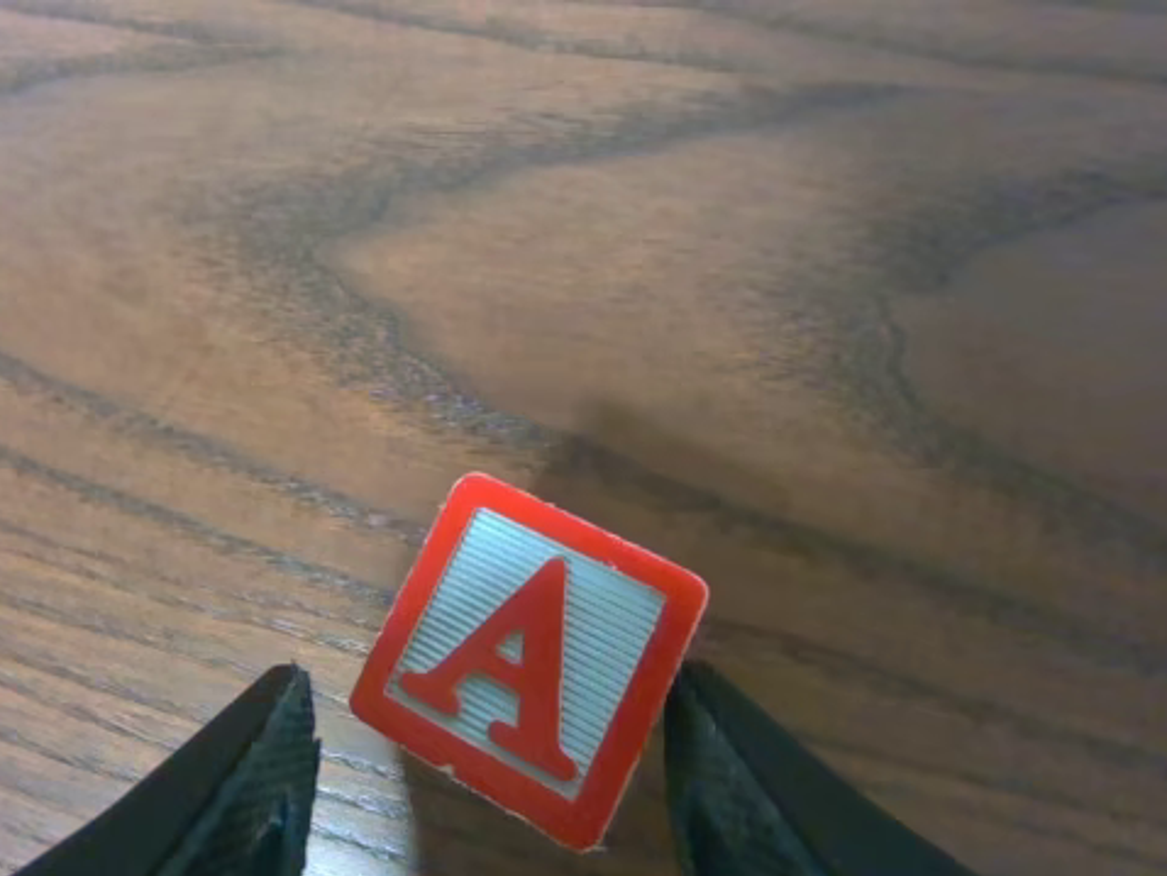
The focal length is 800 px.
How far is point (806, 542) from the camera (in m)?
0.109
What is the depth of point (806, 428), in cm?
11.3
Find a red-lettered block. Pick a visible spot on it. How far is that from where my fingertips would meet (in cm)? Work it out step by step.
Where the fingertips would meet: at (477, 726), depth ≈ 9.5 cm
Red-lettered block: at (543, 621), depth ≈ 7.8 cm
Ahead = object depth - fingertip depth = 7.8 - 9.5 = -1.7 cm
Right of the fingertips ≈ 0.7 cm
Down from the fingertips ≈ -1.7 cm
Straight-line distance = √(ahead² + right² + down²) = √((-1.7)² + 0.7² + (-1.7)²) = 2.5 cm
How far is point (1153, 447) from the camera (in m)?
0.104
